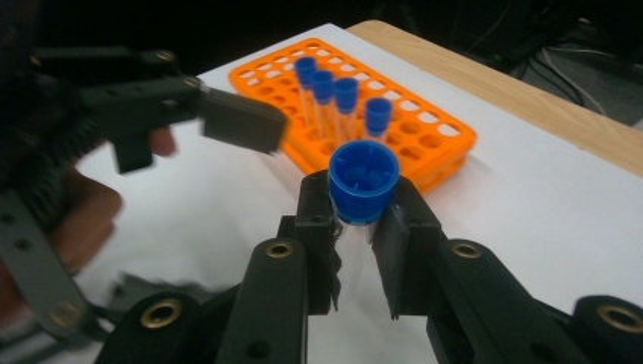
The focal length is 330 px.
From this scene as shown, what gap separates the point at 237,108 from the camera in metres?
0.15

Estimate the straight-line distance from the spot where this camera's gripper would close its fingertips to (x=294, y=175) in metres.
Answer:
0.21

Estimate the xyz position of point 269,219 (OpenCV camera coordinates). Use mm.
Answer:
(-44, 32, 286)

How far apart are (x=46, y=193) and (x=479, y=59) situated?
5.316 ft

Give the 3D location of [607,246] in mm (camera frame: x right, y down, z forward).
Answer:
(215, 48, 245)

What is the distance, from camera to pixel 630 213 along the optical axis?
0.859 ft

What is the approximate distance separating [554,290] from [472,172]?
116mm

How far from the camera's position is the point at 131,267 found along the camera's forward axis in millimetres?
264

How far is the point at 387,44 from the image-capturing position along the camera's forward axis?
0.51m

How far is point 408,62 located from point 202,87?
35.1cm

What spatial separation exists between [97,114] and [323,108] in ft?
0.46

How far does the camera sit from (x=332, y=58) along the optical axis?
0.37 m

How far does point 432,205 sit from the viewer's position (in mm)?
282

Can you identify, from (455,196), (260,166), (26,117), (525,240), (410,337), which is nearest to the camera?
(26,117)

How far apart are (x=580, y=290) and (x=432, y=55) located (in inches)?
14.43

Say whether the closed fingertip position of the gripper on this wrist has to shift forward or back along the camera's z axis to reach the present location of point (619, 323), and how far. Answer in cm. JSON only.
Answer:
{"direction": "back", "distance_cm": 6.3}

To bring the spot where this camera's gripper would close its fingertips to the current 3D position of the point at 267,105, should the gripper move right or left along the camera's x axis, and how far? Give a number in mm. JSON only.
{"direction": "left", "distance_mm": 34}

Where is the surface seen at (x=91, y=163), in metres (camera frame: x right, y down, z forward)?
(-0.247, -0.021, 0.352)

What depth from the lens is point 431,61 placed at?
470 millimetres

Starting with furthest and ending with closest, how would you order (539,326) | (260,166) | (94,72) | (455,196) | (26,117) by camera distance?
(260,166), (455,196), (94,72), (26,117), (539,326)

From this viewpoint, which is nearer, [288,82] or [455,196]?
[455,196]

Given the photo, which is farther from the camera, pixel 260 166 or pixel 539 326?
pixel 260 166

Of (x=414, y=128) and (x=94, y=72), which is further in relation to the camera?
(x=414, y=128)

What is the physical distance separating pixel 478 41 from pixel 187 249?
1.47m

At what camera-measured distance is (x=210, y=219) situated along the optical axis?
11.45 inches

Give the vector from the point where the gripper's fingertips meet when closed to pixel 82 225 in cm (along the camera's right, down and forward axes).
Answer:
(-11.9, 1.2, 3.9)

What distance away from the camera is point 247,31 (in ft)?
3.44
